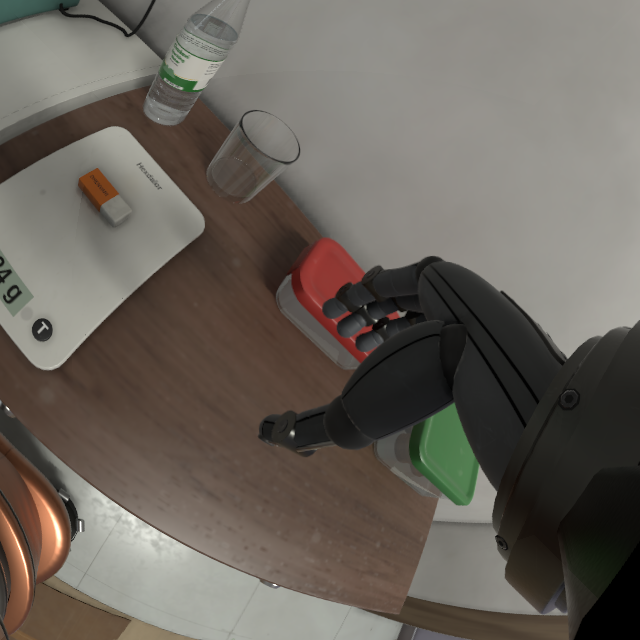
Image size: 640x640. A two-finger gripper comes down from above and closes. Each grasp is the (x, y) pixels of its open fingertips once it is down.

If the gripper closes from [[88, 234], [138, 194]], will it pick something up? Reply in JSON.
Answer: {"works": true}

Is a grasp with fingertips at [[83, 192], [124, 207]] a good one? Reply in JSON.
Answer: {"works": false, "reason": "too_narrow"}

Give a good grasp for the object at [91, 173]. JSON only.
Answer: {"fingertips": [[85, 211], [121, 188]]}

